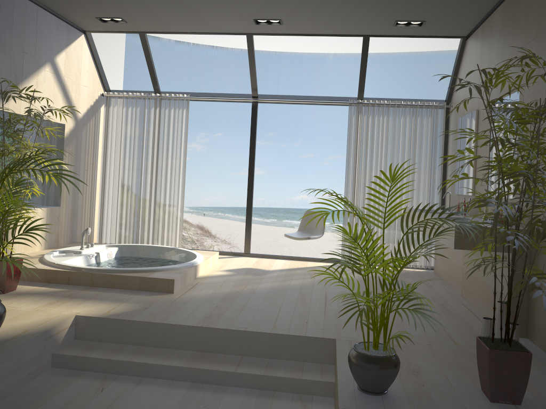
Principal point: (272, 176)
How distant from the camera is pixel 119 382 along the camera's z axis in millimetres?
2906

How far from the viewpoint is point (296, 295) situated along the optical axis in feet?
14.0

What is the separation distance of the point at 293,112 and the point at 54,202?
11761 mm

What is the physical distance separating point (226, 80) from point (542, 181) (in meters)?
14.7

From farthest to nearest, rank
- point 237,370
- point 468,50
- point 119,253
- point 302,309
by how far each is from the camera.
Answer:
1. point 119,253
2. point 468,50
3. point 302,309
4. point 237,370

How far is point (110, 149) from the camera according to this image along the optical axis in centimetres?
641

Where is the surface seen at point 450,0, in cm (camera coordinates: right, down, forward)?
(162, -161, 430)

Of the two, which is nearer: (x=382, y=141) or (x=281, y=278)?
(x=281, y=278)

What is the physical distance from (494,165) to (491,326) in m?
1.54

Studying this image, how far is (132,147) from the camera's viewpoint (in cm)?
635

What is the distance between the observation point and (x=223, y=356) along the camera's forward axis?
3180mm

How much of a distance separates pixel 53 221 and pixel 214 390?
3412mm

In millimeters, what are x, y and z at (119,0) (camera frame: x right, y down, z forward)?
(-1542, -1767, 4749)

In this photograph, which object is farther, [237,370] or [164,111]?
[164,111]

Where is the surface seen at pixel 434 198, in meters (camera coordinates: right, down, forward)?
(1.99, 0.27, 5.83)

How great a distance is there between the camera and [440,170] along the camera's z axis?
5.85m

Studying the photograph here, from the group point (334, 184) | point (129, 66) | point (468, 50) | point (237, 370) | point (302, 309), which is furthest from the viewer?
point (334, 184)

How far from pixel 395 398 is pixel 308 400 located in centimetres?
68

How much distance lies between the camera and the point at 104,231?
6.38 m

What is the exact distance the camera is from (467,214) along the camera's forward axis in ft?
15.4

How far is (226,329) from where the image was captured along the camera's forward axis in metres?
3.21

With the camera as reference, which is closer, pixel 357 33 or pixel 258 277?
pixel 258 277

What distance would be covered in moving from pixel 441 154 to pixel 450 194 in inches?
34.0
